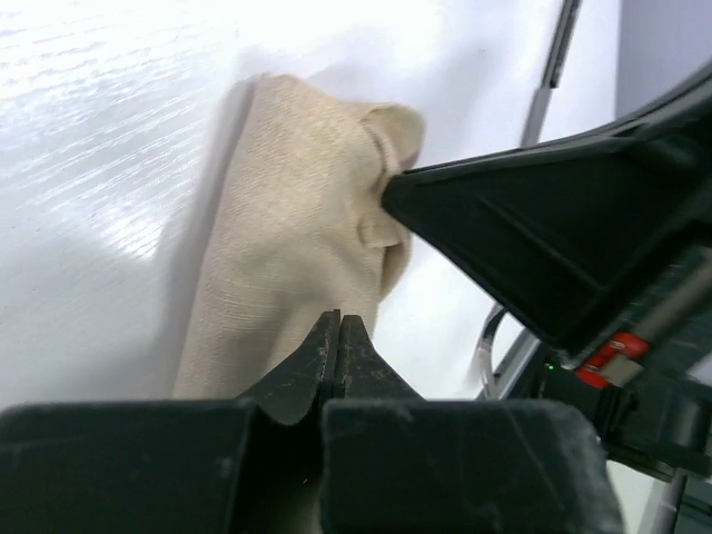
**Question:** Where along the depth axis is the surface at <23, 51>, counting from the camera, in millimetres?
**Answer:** 103 millimetres.

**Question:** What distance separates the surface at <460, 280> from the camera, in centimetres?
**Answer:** 28.7 centimetres.

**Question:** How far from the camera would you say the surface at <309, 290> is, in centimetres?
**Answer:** 16.2 centimetres.

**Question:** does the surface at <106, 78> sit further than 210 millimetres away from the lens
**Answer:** Nope.

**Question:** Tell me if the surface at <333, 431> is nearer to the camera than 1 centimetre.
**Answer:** Nope.

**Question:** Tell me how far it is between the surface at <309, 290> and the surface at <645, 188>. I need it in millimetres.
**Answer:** 111 millimetres.

